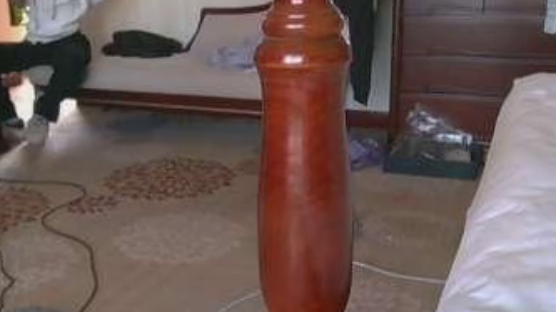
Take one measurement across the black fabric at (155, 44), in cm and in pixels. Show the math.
Actual span ≈ 42.5 cm
Opposite edges: (111, 42), (183, 46)
Span in pixels = √((183 - 111)² + (46 - 42)²) = 72 px
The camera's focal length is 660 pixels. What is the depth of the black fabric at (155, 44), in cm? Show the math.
Depth = focal length × actual span / span in pixels = 660 × 42.5 / 72 = 389.6 cm
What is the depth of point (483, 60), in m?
2.97
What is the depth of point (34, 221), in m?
2.46
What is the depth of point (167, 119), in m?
3.96
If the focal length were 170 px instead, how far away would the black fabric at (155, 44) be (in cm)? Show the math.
Depth = focal length × actual span / span in pixels = 170 × 42.5 / 72 = 100.3 cm
